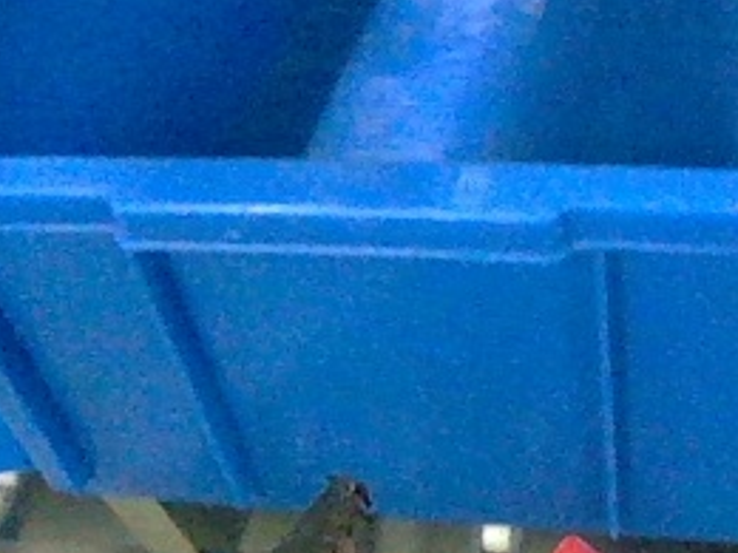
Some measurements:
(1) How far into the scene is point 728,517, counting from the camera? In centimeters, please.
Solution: Point 728,517 sits about 37.8 cm away.
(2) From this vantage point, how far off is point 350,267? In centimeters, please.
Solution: It's about 32.6 cm away.
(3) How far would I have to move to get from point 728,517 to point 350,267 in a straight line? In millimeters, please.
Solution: Approximately 162 mm.
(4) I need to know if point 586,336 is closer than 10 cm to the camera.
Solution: No.
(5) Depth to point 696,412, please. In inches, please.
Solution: About 13.4 in.
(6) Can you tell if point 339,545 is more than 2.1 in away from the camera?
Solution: Yes.
